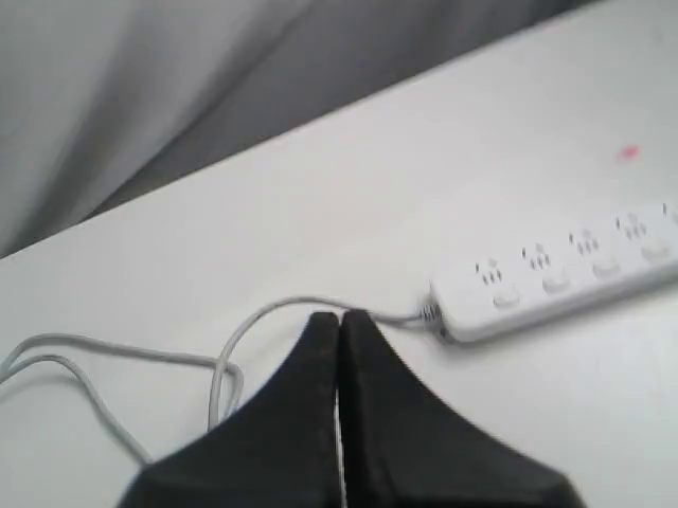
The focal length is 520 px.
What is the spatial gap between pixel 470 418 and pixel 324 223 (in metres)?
0.255

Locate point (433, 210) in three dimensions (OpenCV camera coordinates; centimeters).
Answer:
(10.1, -2.1, 54.4)

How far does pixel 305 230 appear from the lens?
56.8cm

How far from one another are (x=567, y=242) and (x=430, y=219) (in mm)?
139

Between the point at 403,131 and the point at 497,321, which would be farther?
the point at 403,131

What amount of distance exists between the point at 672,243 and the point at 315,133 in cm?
41.6

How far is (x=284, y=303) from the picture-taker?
503mm

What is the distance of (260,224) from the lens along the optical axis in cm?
59.0

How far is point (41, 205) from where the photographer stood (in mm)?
857

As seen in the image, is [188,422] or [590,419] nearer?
[590,419]

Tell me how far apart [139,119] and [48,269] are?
31.9 cm

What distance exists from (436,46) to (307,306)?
2.293ft

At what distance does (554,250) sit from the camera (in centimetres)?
43.6

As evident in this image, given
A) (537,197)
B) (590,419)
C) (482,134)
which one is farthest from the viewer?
(482,134)

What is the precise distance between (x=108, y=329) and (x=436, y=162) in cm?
39.4

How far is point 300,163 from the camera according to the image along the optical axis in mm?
645

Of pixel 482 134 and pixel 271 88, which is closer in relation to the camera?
pixel 482 134

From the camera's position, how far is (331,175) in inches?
24.35

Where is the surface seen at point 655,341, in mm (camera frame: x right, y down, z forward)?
(241, 84, 400)

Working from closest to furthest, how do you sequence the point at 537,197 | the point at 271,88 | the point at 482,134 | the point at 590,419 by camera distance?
the point at 590,419, the point at 537,197, the point at 482,134, the point at 271,88

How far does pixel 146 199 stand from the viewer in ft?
2.187

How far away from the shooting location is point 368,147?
2.090 feet

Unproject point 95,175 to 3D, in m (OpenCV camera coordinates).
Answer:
(-0.399, -0.092, 0.869)
